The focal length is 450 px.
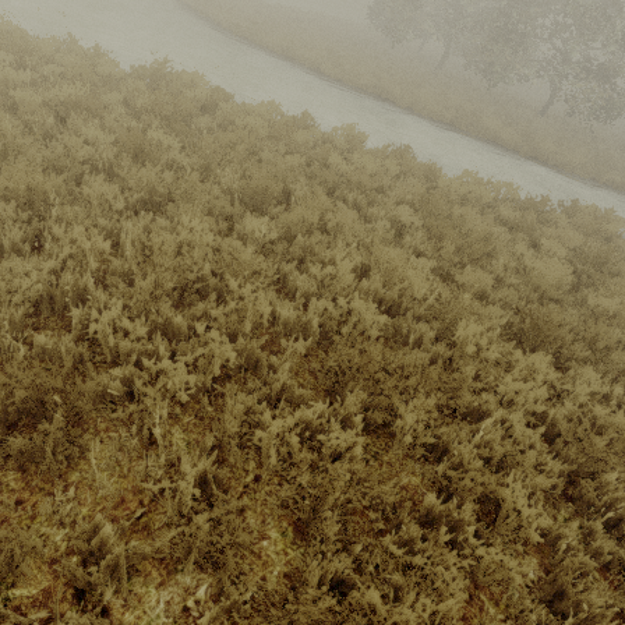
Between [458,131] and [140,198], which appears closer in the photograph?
[140,198]

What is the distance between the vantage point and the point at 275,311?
4.79 metres

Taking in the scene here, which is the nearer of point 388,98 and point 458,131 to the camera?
point 458,131

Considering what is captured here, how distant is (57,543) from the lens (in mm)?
2804

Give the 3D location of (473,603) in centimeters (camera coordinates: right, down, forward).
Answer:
(112, 201, 335)

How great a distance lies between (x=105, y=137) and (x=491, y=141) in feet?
49.9

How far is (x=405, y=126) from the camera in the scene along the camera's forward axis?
1514 centimetres

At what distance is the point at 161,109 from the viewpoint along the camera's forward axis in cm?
754

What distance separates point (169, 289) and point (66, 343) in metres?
1.10

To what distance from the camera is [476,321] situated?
5.35 metres

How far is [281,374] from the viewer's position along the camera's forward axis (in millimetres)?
4137

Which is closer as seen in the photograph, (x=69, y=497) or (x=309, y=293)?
(x=69, y=497)

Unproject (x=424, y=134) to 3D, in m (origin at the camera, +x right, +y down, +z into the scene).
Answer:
(3.88, -6.21, 15.04)

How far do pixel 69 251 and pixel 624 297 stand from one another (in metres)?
7.68

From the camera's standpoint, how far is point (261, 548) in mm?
3159

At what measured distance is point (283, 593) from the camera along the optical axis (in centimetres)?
295

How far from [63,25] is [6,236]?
12553mm

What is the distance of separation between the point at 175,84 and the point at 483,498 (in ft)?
29.7

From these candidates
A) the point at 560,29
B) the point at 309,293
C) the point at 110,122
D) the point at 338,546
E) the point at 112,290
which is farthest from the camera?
the point at 560,29

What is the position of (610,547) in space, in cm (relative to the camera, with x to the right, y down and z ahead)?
(240, 187, 385)

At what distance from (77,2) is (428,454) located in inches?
785

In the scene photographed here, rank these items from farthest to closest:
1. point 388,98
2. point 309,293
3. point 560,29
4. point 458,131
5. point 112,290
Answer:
point 560,29 → point 388,98 → point 458,131 → point 309,293 → point 112,290

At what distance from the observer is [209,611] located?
2.81 meters
